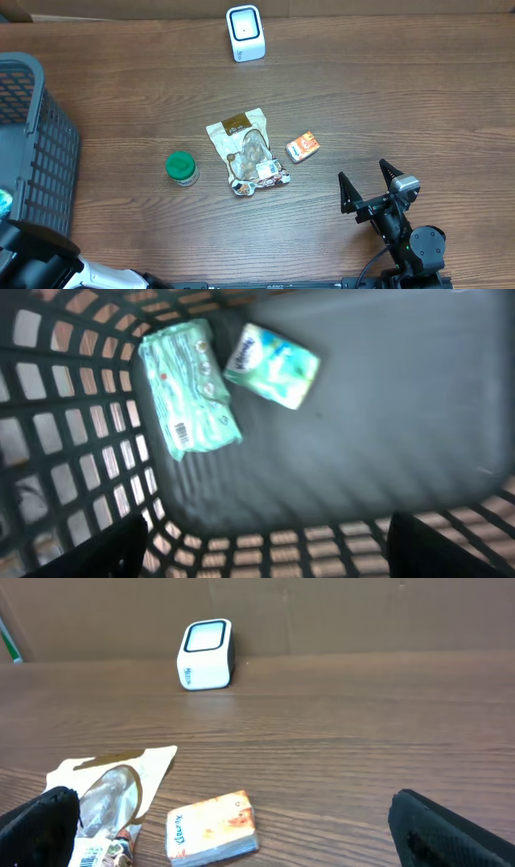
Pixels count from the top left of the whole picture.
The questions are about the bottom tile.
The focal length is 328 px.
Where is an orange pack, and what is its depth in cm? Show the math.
Position in the image: (214, 827)
Edge pixels: (165, 843), (253, 819)
Size in pixels = √((253 − 165)² + (843 − 819)²) = 91 px
Actual size ≈ 7.7 cm
Depth = focal length × actual size ÷ size in pixels = 328 × 7.7 ÷ 91 = 27.8 cm
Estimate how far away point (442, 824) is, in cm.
7.2
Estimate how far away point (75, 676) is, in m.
0.77
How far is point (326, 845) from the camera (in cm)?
27.5
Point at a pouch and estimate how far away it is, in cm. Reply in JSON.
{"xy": [109, 796], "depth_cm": 36.4}
